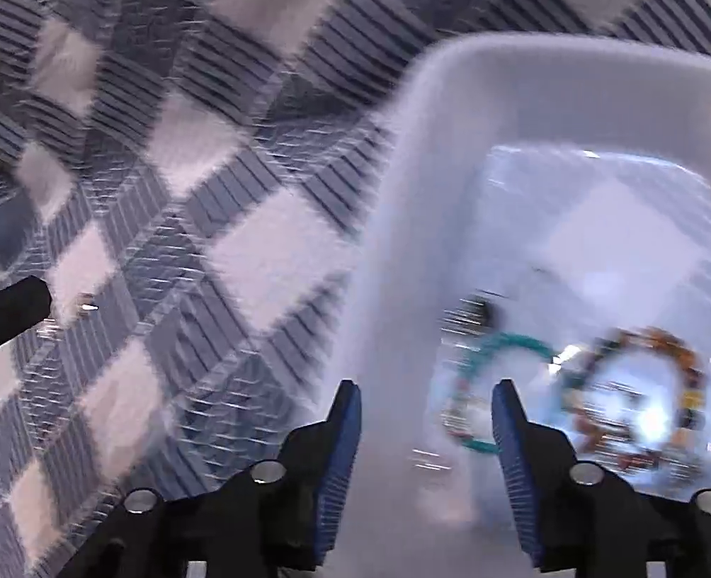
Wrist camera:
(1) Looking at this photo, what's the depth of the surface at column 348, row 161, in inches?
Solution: About 11.2 in.
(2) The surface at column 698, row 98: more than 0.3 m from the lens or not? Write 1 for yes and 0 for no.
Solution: 0
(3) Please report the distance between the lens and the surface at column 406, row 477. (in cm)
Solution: About 19.3 cm.
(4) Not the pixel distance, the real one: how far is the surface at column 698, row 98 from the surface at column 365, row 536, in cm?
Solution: About 28.1 cm.
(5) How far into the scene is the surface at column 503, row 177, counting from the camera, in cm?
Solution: About 24.7 cm.
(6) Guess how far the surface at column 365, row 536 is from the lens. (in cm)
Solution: About 15.4 cm.
